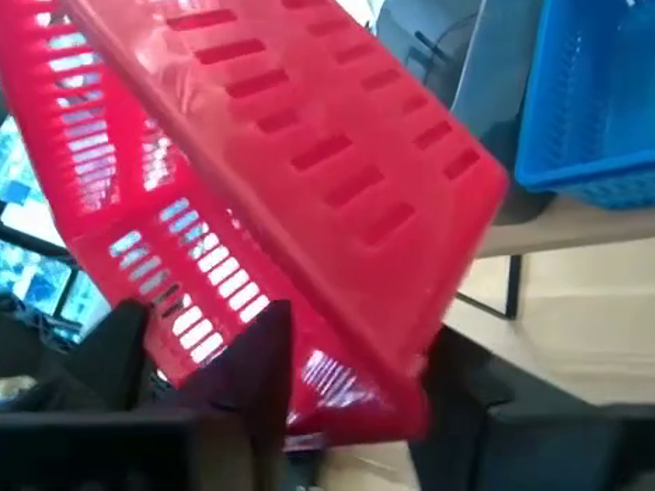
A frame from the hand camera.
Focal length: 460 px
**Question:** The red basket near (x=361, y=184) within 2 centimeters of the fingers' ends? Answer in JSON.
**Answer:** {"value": false}

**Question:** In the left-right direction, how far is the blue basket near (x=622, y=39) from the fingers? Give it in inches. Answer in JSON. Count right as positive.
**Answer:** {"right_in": 7.1}

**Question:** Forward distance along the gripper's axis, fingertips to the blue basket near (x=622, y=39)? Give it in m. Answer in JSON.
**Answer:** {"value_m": 0.196}

